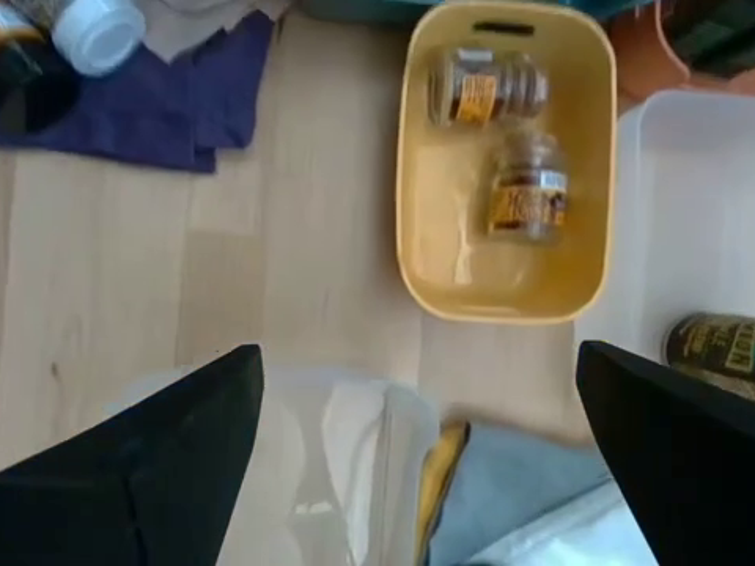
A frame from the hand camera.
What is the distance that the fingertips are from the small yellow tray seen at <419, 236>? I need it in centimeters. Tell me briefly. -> Around 20.0 centimeters, I'd say.
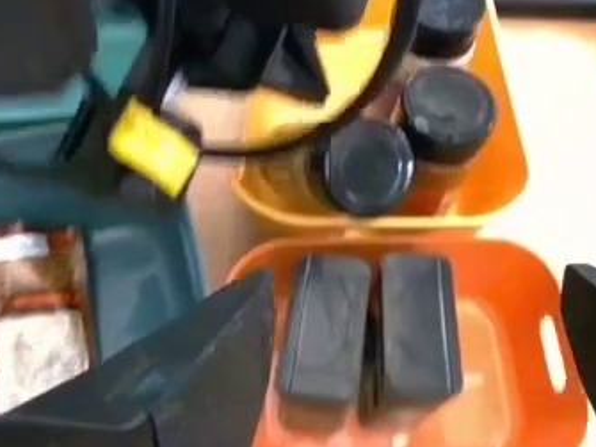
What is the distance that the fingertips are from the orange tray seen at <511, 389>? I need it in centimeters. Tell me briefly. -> Around 21.7 centimeters, I'd say.
